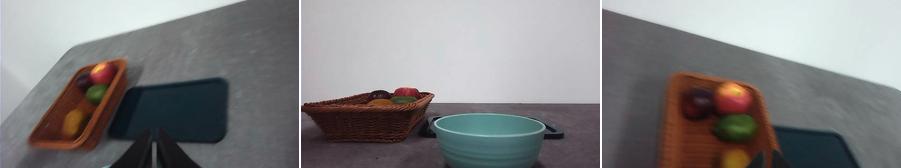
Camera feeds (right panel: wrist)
The red apple @ 733,97, relative to the gripper: left side or right side?
Answer:
left
Can you confirm the dark purple fruit @ 696,102 lies to the right of the end effector?
Answer:
no
do i go right to grab the green fruit @ 735,127?
Answer:
no
Tell me how much farther the gripper must advance to line up with the dark purple fruit @ 696,102. Give it in centimeters. No need to be exact.
Answer:
31 cm
Along the gripper's pointing direction, how far is the fingertip plane from the red apple @ 733,97? Give it in centimeters. No need to be exact.
Answer:
34 cm
Does the end effector need a leftward or rightward shift to align with the basket @ 686,147?
Answer:
left
